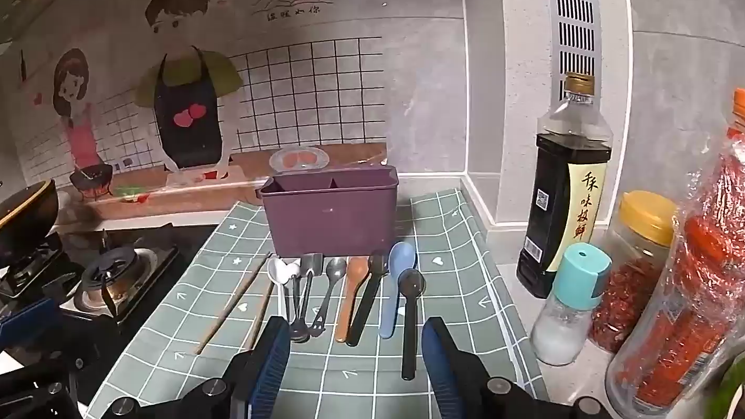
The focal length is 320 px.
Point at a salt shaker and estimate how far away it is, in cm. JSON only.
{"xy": [560, 330], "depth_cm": 25.2}
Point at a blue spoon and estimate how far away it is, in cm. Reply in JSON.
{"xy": [402, 256], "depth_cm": 43.1}
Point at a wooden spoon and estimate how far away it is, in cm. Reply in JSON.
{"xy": [358, 263], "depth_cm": 43.7}
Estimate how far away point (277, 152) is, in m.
0.59
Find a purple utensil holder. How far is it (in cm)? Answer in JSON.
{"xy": [341, 211], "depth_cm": 43.4}
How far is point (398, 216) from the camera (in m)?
0.56
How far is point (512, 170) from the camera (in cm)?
36.8
